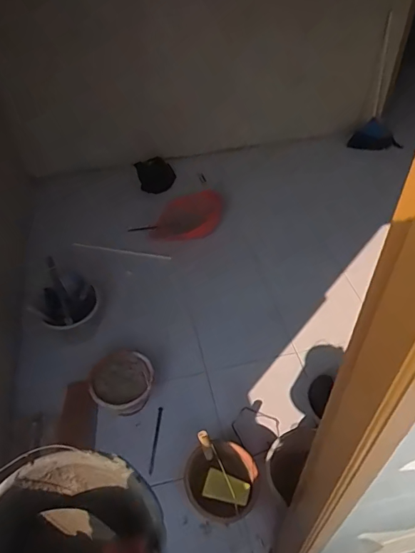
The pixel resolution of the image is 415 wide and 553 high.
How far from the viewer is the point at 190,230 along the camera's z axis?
2.249m

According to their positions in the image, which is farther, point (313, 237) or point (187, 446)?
point (313, 237)

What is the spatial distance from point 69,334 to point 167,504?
755mm

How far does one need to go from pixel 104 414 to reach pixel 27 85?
3.549 ft

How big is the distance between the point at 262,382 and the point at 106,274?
37.04 inches

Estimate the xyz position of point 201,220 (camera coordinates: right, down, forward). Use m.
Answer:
(-0.031, -0.287, 2.244)

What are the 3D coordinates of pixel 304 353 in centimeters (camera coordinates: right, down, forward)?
(40.1, 31.9, 180.2)

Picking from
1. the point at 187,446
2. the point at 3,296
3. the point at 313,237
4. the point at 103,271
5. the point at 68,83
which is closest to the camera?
the point at 68,83

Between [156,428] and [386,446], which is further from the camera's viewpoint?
[156,428]

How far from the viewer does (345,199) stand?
8.018 ft

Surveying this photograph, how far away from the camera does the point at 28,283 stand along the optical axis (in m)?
1.897

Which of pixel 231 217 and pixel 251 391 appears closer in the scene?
pixel 251 391

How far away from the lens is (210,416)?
1637mm

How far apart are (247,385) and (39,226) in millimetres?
1284

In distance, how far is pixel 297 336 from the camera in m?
1.855

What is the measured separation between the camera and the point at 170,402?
1.683m

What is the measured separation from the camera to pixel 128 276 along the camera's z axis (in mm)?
2176

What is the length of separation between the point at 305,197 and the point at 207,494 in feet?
5.665

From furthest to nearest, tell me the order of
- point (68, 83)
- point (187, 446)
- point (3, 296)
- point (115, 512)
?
point (3, 296)
point (187, 446)
point (68, 83)
point (115, 512)

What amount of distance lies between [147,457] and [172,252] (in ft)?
3.414

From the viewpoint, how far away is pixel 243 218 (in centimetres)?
234.9

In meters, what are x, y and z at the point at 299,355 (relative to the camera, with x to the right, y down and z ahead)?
(0.380, 0.327, 1.799)

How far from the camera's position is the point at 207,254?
2.232 metres
